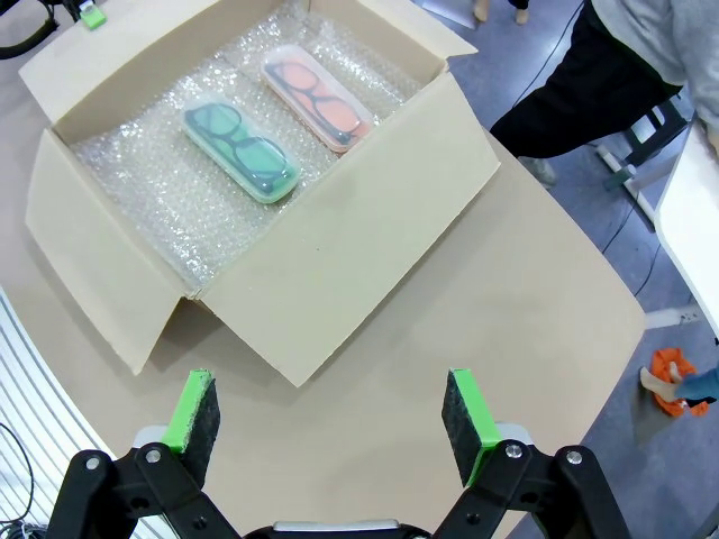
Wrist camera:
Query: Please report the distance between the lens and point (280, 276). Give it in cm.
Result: 34 cm.
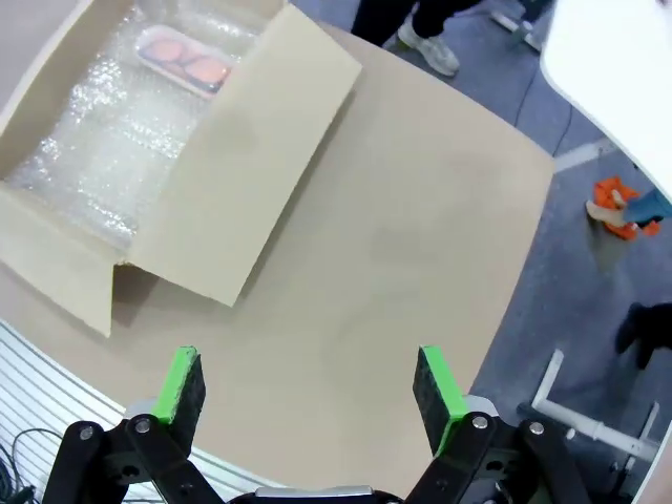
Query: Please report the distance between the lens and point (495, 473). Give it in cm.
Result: 9 cm.
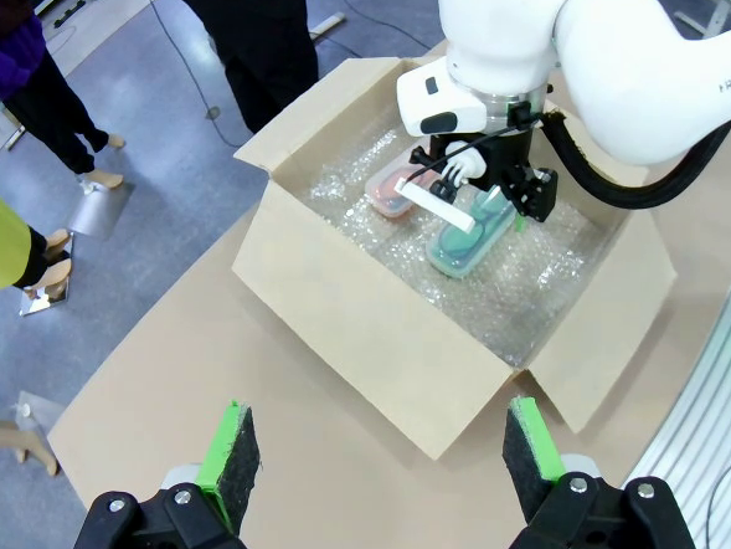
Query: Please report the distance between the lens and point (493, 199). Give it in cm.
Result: 52 cm.
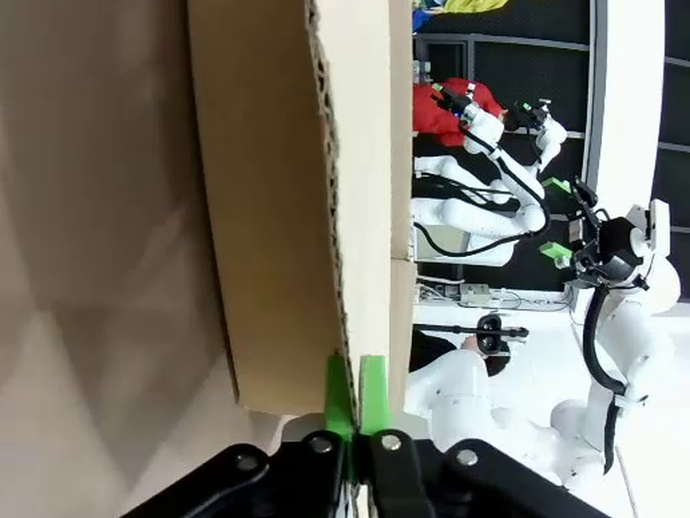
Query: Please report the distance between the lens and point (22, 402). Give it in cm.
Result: 12 cm.
